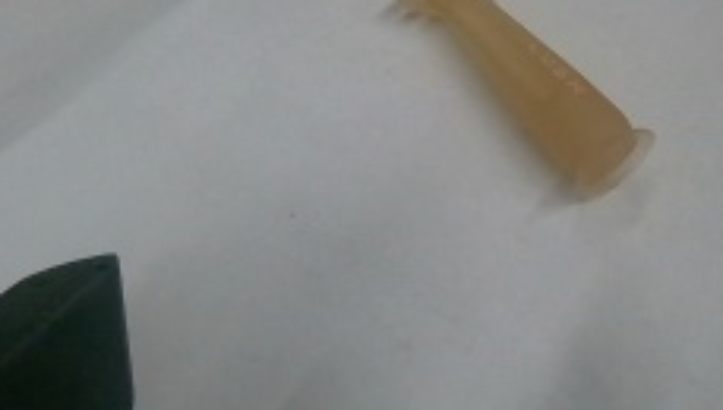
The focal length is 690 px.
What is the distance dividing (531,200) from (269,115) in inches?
2.64

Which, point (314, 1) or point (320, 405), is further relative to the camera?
point (314, 1)

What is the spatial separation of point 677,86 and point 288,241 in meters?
0.115

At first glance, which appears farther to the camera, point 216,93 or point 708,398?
point 216,93

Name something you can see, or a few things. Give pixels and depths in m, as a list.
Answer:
- spoon (506, 55): 0.170 m

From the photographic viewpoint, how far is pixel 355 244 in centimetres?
15.1

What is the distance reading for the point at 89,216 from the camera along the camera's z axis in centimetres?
15.2

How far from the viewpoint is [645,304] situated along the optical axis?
0.145 metres

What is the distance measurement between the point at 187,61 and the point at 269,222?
0.056 m

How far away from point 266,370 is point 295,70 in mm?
83

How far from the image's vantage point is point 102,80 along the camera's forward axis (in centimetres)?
17.6

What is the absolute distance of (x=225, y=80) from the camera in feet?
0.585

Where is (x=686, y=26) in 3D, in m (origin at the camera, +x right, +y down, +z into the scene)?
(0.095, -0.052, 0.200)

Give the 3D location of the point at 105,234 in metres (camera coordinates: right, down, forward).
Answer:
(-0.055, 0.007, 0.149)

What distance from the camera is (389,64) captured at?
0.605ft

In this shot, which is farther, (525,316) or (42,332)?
(525,316)

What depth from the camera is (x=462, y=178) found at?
0.536ft

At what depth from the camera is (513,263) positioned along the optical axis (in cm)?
15.0
